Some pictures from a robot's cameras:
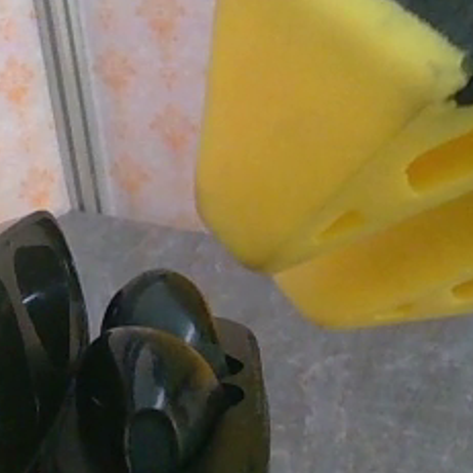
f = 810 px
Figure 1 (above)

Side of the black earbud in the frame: left.
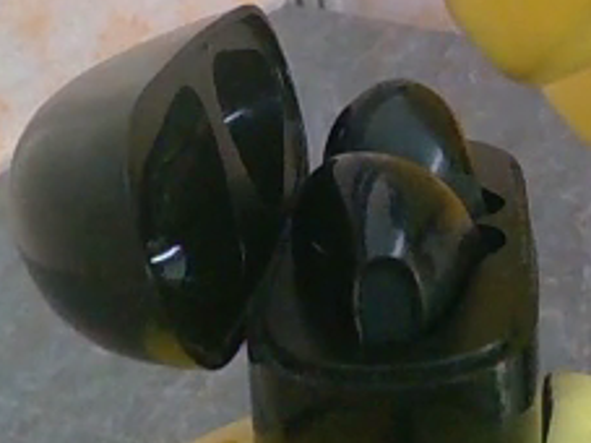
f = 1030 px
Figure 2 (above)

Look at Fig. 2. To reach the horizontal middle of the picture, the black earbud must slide left.
